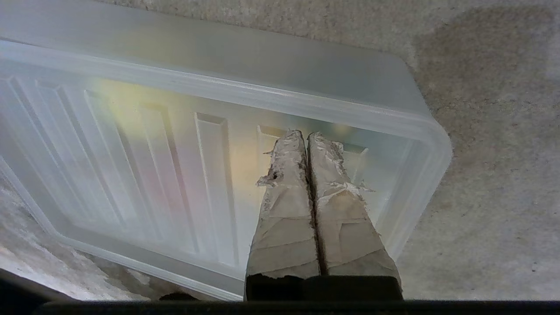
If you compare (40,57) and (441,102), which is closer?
(40,57)

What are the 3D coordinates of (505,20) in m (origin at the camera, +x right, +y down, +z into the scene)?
(0.111, -0.068, 0.137)

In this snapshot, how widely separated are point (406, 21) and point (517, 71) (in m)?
0.064

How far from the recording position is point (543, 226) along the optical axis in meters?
0.198

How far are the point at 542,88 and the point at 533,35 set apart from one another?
3.0 centimetres

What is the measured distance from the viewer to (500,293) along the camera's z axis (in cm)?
25.2

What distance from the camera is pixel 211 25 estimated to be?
17.9 centimetres

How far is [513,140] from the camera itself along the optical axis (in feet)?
0.554

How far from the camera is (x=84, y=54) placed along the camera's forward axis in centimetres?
13.7

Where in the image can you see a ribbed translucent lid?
(175, 175)

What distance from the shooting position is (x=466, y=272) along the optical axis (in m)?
0.249

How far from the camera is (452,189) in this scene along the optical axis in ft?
0.663

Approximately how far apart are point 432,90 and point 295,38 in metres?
0.087

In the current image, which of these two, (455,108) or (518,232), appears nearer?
(455,108)

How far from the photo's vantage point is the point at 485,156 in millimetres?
180

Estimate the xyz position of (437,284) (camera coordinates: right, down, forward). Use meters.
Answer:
(0.153, 0.121, 0.271)

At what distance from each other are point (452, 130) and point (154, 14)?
208 millimetres
